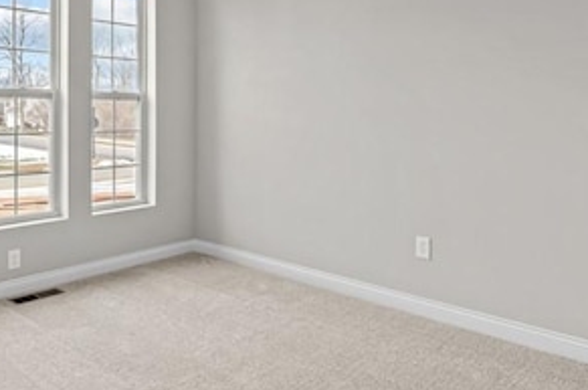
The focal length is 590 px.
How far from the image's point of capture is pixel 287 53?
13.9 feet

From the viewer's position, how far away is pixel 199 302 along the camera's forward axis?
3.80 m

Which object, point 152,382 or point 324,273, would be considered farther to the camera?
point 324,273

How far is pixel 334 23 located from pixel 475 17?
3.13 feet

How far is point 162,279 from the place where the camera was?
420 cm

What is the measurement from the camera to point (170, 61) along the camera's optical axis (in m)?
4.66

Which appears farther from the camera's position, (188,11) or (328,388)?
(188,11)

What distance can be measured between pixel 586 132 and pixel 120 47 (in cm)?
317

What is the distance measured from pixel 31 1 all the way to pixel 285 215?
236 cm

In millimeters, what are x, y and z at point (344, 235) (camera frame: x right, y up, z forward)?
(307, -247, 4098)

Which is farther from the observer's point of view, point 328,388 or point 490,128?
point 490,128

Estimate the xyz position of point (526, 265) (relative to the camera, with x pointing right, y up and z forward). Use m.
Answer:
(1.18, -0.34, 3.40)

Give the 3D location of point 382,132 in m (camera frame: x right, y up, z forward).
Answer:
(0.54, 0.41, 3.84)

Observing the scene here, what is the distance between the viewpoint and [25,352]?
2900 mm

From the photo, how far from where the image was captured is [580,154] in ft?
10.4

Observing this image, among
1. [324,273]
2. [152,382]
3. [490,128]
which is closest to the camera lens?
[152,382]

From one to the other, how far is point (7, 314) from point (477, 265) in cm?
271

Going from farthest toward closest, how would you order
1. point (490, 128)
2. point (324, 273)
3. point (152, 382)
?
1. point (324, 273)
2. point (490, 128)
3. point (152, 382)

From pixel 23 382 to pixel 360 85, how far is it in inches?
103

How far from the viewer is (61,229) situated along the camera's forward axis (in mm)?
3977

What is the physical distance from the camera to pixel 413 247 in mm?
3796

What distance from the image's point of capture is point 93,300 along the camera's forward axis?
371 centimetres

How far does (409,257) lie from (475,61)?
1230mm
